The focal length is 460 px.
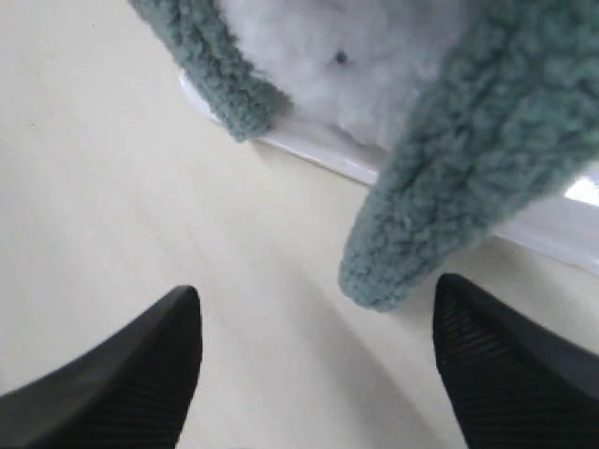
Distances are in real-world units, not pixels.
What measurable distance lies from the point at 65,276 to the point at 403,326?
0.19 m

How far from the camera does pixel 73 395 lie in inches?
2.64

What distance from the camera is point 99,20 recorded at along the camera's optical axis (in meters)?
0.26

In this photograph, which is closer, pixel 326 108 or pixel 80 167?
pixel 326 108

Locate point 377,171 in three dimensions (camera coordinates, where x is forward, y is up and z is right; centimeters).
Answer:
(18.0, 1.4, 3.1)

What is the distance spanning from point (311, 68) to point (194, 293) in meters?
0.06

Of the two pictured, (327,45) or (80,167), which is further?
(80,167)

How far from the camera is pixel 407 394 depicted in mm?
175

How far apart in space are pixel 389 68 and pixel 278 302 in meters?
0.12

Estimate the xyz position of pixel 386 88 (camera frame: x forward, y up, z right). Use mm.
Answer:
(111, 28, 21)

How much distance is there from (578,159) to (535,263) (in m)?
0.10

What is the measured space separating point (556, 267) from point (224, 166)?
141 millimetres

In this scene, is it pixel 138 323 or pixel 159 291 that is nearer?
pixel 138 323

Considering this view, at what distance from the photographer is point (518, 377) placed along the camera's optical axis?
0.07 meters

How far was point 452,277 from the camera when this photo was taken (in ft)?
0.38

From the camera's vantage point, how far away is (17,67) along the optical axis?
292 mm

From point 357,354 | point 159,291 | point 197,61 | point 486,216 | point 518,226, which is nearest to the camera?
point 486,216

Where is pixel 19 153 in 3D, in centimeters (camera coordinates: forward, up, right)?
(28.6, 3.2, -17.1)

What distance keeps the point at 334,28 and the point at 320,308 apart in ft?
0.39

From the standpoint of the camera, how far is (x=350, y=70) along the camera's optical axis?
0.11 meters

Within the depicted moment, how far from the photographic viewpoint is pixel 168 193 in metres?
0.23

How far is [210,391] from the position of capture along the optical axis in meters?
0.21

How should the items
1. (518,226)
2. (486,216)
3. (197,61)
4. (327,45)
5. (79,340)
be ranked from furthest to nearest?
1. (79,340)
2. (518,226)
3. (197,61)
4. (327,45)
5. (486,216)
